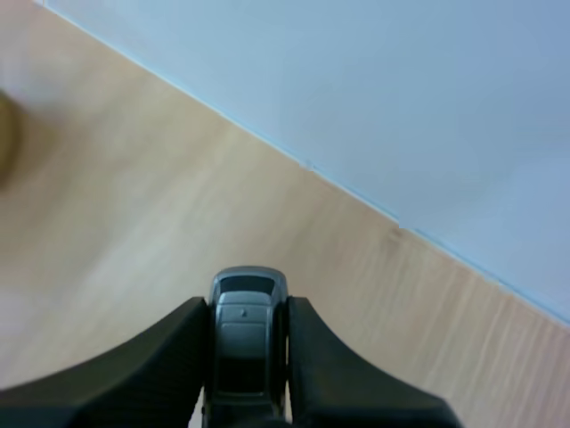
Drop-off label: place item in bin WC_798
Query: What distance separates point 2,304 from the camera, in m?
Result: 0.196
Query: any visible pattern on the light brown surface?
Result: Yes, it has faint wood-like grain streaks, blurred in places.
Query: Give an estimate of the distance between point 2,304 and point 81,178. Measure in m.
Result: 0.085
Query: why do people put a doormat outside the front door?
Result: So people can wipe dirt and water off their shoes before coming in.
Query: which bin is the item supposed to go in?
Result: Bin WC_798
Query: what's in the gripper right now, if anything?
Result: It's holding a small, glossy dark grey object that looks like a toy car.
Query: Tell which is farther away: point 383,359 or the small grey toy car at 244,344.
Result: point 383,359
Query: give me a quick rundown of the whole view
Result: Two black gripper fingers at the bottom hold a shiny dark grey item that looks like a toy car. Behind it is a blurry light brown surface, with a plain pale bluish area across the upper right. Part of a rounded brownish object shows at the left edge.
